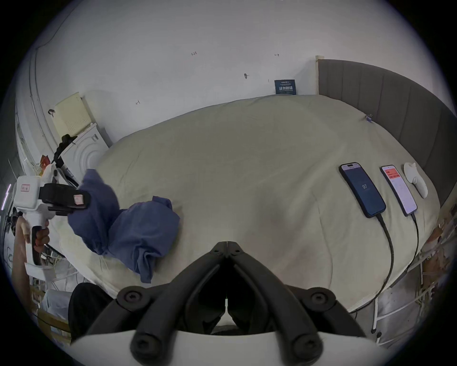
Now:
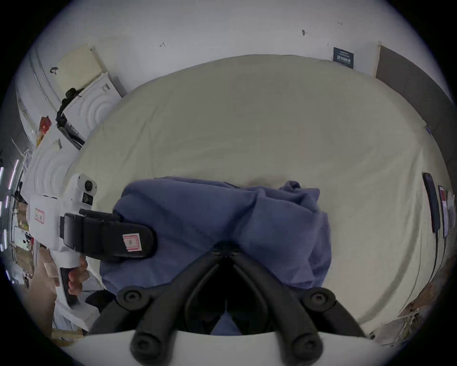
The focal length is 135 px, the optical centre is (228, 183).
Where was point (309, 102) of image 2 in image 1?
[211, 150]
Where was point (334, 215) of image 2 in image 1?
[195, 217]
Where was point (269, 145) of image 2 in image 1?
[173, 186]
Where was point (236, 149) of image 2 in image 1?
[159, 190]
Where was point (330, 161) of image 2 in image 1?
[203, 188]
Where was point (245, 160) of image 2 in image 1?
[161, 195]
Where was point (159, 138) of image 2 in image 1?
[128, 186]
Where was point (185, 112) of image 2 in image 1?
[143, 169]
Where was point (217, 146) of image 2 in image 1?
[152, 189]
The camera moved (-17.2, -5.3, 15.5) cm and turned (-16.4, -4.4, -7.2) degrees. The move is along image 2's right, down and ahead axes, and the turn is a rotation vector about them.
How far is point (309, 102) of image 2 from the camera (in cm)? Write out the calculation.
Match in image 1: (211, 150)
Lens distortion: too large to triangulate
Depth ~ 21.8 cm
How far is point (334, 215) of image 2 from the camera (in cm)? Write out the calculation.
Match in image 1: (195, 217)
Lens distortion: too large to triangulate
Depth ~ 12.2 cm
